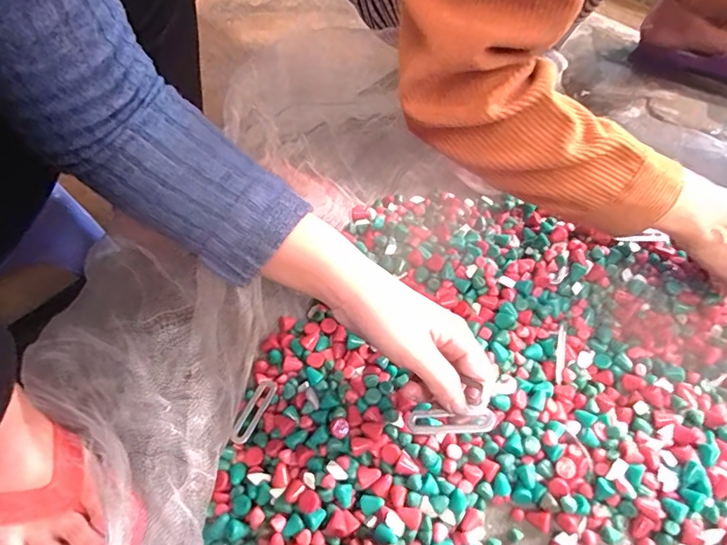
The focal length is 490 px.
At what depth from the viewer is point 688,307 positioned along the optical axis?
444 millimetres

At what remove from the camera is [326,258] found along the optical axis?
0.32 meters

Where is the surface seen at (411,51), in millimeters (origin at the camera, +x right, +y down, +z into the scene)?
(31, -141, 316)

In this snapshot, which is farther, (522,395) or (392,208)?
(392,208)

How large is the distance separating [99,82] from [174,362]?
183mm

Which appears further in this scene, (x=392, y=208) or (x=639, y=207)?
(x=392, y=208)

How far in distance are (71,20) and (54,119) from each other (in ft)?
0.20

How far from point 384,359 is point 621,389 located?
203mm

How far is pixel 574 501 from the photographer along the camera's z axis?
358 mm

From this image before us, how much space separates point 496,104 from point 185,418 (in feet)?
0.96

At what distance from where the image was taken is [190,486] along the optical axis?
326 millimetres

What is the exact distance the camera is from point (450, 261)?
462 millimetres

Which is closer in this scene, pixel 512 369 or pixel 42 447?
pixel 42 447

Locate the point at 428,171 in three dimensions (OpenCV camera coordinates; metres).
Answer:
(0.073, -0.113, 0.556)

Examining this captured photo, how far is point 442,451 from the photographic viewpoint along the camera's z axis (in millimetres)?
375

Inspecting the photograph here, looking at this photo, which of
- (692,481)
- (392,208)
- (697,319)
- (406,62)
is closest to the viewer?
(406,62)

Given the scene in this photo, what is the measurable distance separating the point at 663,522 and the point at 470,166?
29.0 cm

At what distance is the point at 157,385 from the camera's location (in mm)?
334

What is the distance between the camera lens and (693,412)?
397mm

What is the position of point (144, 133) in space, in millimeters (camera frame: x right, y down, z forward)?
(-135, -85, 303)

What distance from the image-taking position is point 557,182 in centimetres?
35.0

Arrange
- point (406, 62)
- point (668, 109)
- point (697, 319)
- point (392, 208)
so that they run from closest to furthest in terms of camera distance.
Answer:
1. point (406, 62)
2. point (697, 319)
3. point (392, 208)
4. point (668, 109)

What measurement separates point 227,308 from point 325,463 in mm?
140
